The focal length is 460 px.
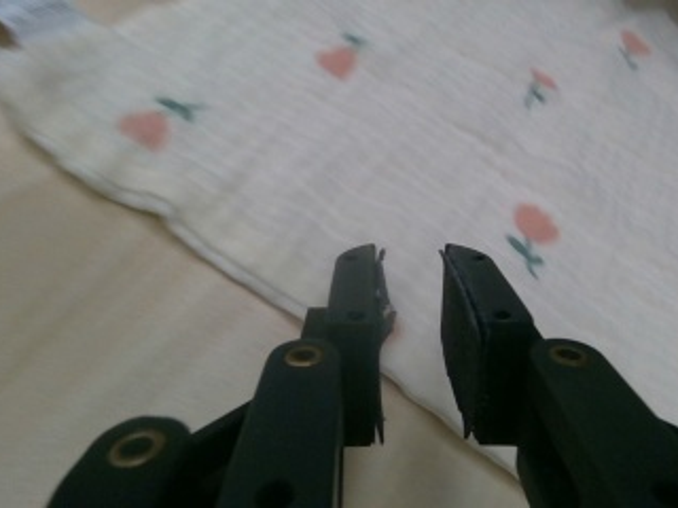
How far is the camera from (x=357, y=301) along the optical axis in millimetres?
84

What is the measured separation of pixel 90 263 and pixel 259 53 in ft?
0.337

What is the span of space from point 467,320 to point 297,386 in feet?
0.108

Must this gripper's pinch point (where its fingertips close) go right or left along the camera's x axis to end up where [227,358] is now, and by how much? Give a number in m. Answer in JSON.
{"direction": "left", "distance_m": 0.046}

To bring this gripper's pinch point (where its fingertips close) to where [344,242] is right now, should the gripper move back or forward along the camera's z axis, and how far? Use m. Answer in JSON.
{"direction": "forward", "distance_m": 0.033}

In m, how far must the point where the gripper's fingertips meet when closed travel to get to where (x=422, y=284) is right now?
0.032

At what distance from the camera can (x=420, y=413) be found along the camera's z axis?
0.124 m

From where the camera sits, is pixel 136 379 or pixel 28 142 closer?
pixel 136 379

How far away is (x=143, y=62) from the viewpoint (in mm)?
168

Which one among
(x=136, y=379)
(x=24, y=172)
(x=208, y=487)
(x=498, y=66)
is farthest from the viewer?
(x=498, y=66)

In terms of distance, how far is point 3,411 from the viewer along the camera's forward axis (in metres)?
0.109

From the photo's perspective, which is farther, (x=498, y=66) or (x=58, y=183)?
(x=498, y=66)

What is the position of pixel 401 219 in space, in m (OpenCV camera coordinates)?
(0.021, -0.012, 0.154)

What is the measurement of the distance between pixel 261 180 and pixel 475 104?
0.098m

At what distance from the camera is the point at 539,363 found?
0.221 ft

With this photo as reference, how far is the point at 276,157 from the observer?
0.158 meters

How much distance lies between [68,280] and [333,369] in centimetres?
9.2

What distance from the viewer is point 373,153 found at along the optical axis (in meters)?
0.166

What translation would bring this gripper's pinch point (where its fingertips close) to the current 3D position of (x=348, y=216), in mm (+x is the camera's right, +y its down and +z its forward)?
(-13, -20, 38)

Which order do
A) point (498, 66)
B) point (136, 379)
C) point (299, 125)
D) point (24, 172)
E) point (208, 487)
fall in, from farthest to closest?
point (498, 66) → point (299, 125) → point (24, 172) → point (136, 379) → point (208, 487)

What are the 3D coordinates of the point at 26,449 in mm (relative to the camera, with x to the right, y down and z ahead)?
(-69, 44, 106)

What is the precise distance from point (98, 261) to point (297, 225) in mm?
56

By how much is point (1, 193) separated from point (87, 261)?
1.31 inches

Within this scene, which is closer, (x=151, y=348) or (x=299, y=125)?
(x=151, y=348)

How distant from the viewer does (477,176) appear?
0.557 ft

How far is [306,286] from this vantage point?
136 millimetres

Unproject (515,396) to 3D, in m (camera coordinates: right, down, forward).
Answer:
(0.029, 0.024, 0.074)
